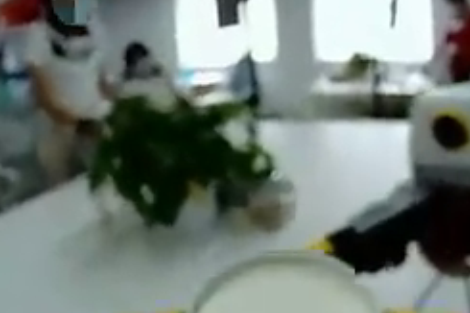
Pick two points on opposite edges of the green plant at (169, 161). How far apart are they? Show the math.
True size ≈ 38.8 cm
Opposite edges: (95, 158), (273, 167)
Apparent size = √((273 − 95)² + (167 − 158)²) = 178 px
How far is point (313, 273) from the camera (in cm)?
11.0
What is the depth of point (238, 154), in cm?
84.1
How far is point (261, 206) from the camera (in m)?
0.903
